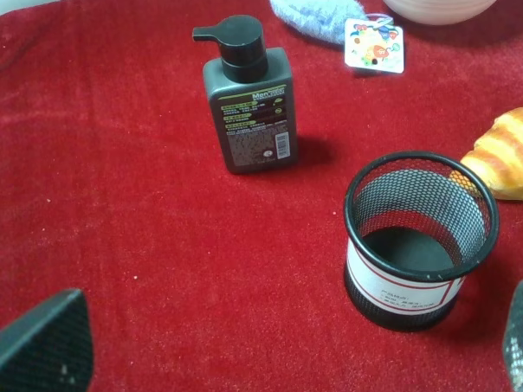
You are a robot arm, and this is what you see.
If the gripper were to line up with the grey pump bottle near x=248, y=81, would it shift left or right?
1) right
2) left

2

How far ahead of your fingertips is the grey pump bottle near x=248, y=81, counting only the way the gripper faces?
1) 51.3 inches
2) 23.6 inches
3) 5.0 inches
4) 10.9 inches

4

